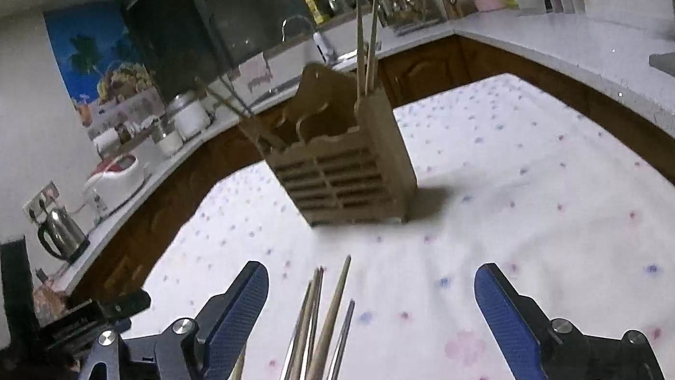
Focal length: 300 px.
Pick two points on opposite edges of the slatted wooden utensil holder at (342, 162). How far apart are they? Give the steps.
Real size ≈ 18.8 cm
Edge pixels: (298, 88), (390, 219)
Size in the image = √((390 − 298)² + (219 − 88)²) = 160 px
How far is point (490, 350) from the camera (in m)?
0.167
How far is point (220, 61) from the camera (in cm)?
191.5
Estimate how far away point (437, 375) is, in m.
0.168
